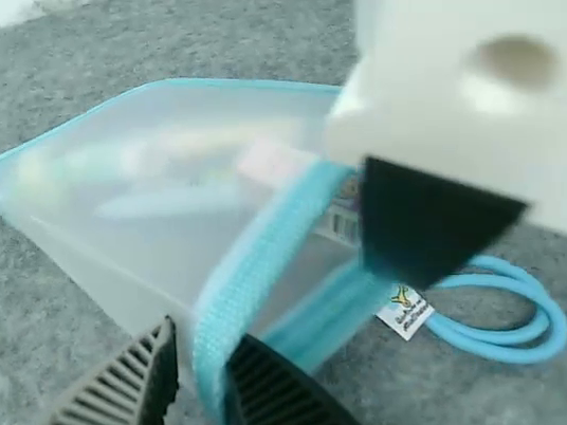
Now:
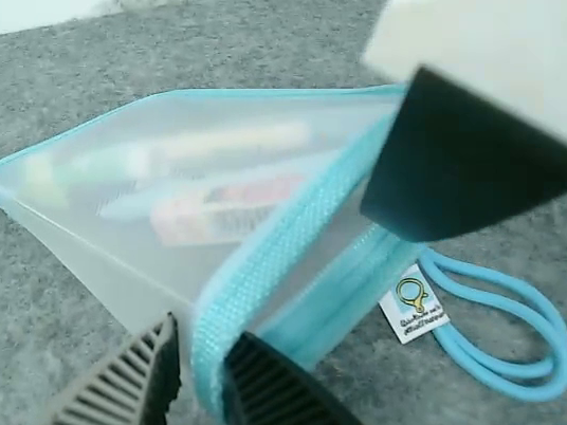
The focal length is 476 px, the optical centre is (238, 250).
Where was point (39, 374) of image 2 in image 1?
out of view
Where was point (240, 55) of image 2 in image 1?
[162, 43]
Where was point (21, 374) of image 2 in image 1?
out of view
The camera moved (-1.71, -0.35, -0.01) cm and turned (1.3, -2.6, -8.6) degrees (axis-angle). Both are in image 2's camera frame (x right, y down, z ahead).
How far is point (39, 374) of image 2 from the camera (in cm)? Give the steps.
In image 1: out of view, so can't triangulate
Depth ≈ 19.6 cm
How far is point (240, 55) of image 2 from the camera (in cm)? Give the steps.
In image 1: (162, 43)
Lens distortion: small
Corrected for the turn = (162, 43) rotated by (-1.3, 2.6, 8.6) degrees = (215, 49)
Parallax in x = 215 - 240 = -25 px
Pixels from centre = 215 - 238 = -23 px
Depth = (focal length · move right - pixels from centre · move ahead) / parallax = (476 · (-1.71) - (-23) · (-0.01)) / (-25) = (-813.96 - 0.23) / (-25) = -814.19 / (-25) = 32.6 cm
